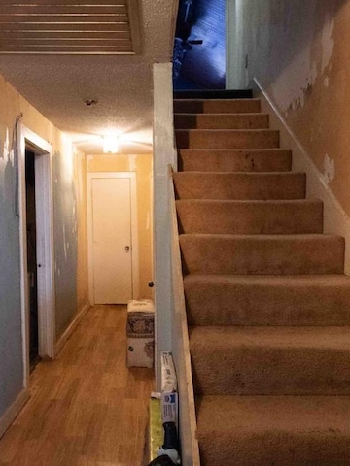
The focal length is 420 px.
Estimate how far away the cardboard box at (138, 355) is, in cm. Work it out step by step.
Opposite edges: (140, 338), (140, 368)
Real span ≈ 27.1 cm
Apparent span = 368 - 338 = 30 px
Distance from the camera = focal length * real span / apparent span = 420 * 27.1 / 30 = 379.4 cm
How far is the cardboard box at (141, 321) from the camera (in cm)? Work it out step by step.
Opposite edges: (140, 299), (140, 338)
Real span ≈ 34.9 cm
Apparent span = 338 - 299 = 39 px
Distance from the camera = focal length * real span / apparent span = 420 * 34.9 / 39 = 375.8 cm
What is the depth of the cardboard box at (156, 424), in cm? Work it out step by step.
Opposite edges: (153, 394), (153, 458)
Real span ≈ 32.0 cm
Apparent span = 458 - 394 = 64 px
Distance from the camera = focal length * real span / apparent span = 420 * 32.0 / 64 = 210.0 cm
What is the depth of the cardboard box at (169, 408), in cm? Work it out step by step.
Opposite edges: (175, 391), (175, 425)
Real span ≈ 15.3 cm
Apparent span = 425 - 391 = 34 px
Distance from the camera = focal length * real span / apparent span = 420 * 15.3 / 34 = 189.0 cm
